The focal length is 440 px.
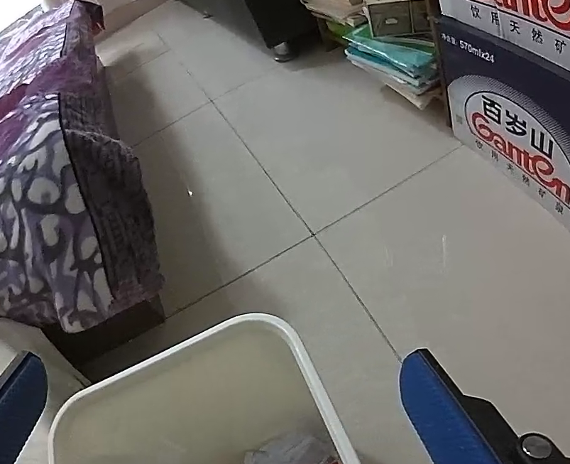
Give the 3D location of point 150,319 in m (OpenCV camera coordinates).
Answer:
(-0.213, 0.141, 0.670)

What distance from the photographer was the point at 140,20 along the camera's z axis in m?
2.04

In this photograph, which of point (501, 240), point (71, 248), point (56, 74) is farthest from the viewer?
point (56, 74)

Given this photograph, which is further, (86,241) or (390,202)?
(390,202)

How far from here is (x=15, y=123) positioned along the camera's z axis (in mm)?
548

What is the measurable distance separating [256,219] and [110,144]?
0.32 m

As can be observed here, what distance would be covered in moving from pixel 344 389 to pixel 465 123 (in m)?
0.47

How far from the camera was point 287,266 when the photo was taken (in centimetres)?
68.5

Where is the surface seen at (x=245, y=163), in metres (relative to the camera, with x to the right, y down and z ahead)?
(-0.079, -0.141, 0.890)

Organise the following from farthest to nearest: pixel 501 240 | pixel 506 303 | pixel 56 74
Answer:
pixel 56 74 → pixel 501 240 → pixel 506 303

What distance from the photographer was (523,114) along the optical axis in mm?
520

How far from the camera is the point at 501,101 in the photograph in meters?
0.55

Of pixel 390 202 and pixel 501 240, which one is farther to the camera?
pixel 390 202

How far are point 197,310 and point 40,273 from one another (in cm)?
28.1

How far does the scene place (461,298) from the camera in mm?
555

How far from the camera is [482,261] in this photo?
576 mm

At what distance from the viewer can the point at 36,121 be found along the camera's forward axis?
1.713 feet

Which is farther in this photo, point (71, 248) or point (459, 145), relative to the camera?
point (459, 145)

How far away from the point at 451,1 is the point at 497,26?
0.09 m

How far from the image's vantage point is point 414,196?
27.27 inches

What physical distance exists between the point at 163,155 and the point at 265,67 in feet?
1.27

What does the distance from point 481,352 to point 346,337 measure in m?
0.18

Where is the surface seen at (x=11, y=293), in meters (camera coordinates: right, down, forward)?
(-0.342, 0.078, 0.472)
